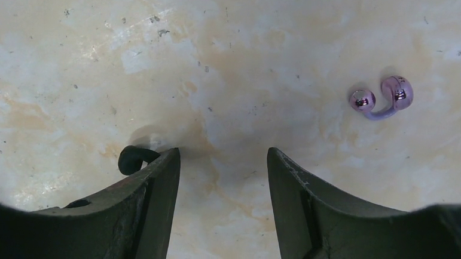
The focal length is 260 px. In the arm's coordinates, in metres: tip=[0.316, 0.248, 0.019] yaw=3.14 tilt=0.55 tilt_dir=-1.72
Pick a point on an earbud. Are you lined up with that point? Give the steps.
Earbud: at (396, 87)
Where the gripper would land: (223, 150)
Error right in the picture ≈ 0.089 m
Error up in the picture ≈ 0.040 m
Picture right, in the arm's axes = (cos(yaw), sin(yaw)) = (cos(3.14), sin(3.14)) = (-1.000, 0.002)
Picture up, in the arm's axes = (-sin(yaw), cos(yaw)) = (-0.002, -1.000)
Move = error right * picture right + error up * picture up = 0.089 * (-1.000, 0.002) + 0.040 * (-0.002, -1.000) = (-0.089, -0.040) m
Goal = tip + move = (0.316, 0.248) + (-0.089, -0.040) = (0.227, 0.208) m
Distance to move = sqrt((-0.089)^2 + (-0.040)^2) = 0.098 m
Lined up (within 0.02 m)? 0.098 >= 0.02, so no
